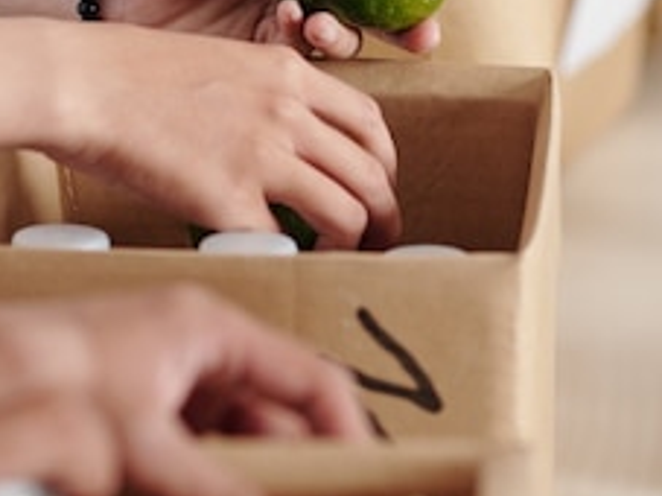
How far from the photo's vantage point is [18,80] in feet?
3.08

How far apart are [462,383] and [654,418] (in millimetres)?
619

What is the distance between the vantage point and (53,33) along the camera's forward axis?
3.12 feet

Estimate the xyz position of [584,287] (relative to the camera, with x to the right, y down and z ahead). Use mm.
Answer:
(162, 25, 1693)

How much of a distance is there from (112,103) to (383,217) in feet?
0.40

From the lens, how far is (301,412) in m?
0.80

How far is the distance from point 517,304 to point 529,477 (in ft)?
0.45

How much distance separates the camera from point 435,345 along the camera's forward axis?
875mm

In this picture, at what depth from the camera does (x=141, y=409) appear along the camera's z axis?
716 mm

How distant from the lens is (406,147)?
109 cm

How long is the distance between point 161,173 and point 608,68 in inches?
38.0

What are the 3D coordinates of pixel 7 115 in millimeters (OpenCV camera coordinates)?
(-113, -46, 940)

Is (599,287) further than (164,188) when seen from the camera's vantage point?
Yes

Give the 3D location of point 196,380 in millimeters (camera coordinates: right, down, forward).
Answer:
(-39, 38, 776)

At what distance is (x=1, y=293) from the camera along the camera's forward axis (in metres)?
0.91

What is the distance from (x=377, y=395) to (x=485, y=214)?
23cm

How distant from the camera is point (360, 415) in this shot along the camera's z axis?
81 centimetres

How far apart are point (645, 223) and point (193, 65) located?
0.87m

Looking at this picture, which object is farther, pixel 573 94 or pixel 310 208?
pixel 573 94

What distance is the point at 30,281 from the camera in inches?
35.9

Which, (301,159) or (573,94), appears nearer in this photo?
(301,159)
